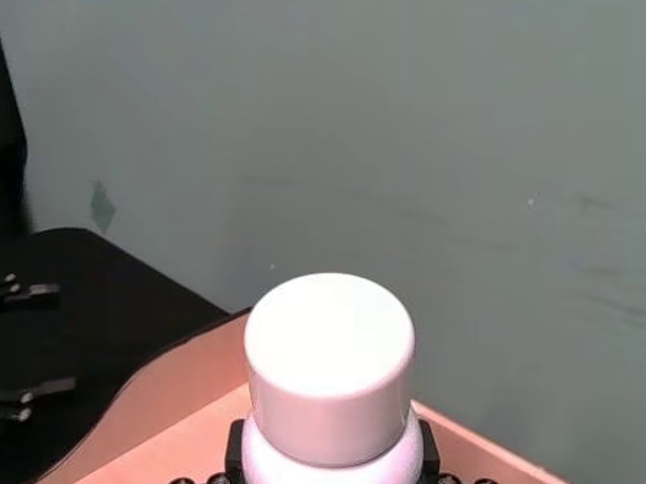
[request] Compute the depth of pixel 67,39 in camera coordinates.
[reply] 0.713 meters, roughly.
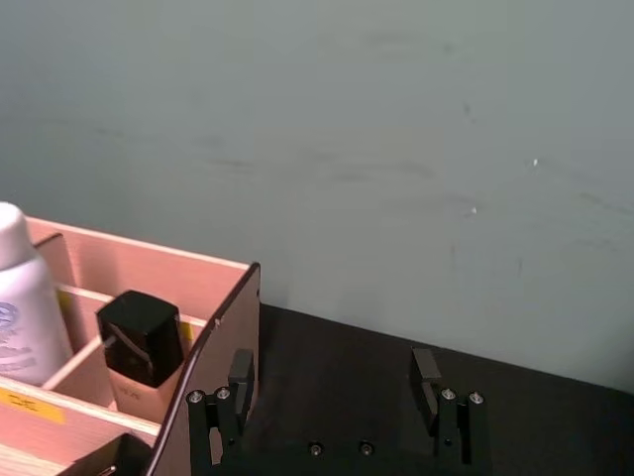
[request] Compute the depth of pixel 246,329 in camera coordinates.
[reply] 0.273 meters, roughly.
